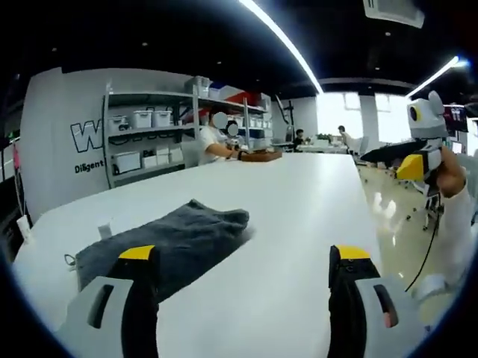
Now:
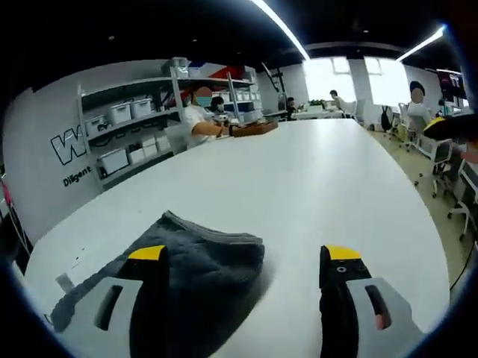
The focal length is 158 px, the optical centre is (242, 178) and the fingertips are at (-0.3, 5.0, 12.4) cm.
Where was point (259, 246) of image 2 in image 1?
[245, 215]
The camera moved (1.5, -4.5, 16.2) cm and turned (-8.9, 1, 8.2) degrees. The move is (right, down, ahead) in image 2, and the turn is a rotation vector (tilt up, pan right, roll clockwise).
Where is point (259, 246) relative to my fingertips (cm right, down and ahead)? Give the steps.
Match in image 1: (245, 215)
Lens distortion: too large to triangulate
Depth: about 14.8 cm
Right of the camera: about 1.8 cm
Down from the camera: about 6.9 cm
From the fingertips = (right, down, depth) - fingertips = (1.8, 6.9, 14.8) - (-0.3, 5.0, 12.4) = (2.1, 1.9, 2.4) cm
If I closed now, would that point be between the fingertips? no
